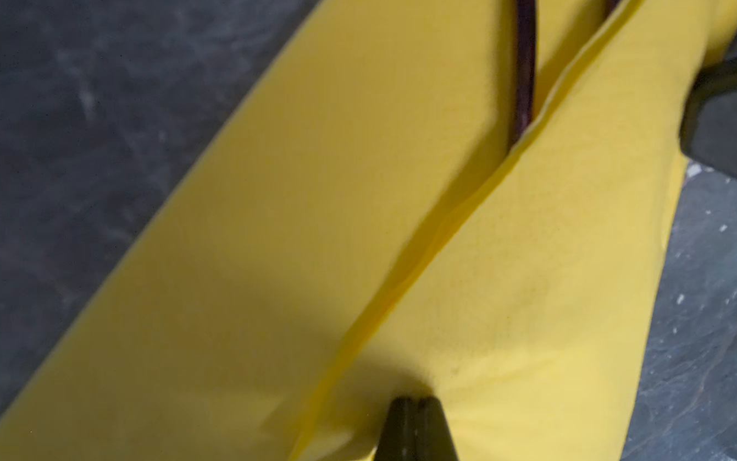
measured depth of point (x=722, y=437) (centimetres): 17.9
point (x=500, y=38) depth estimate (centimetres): 6.0
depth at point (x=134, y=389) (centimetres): 7.4
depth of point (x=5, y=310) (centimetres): 6.5
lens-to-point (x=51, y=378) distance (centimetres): 7.0
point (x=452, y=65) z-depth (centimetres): 6.1
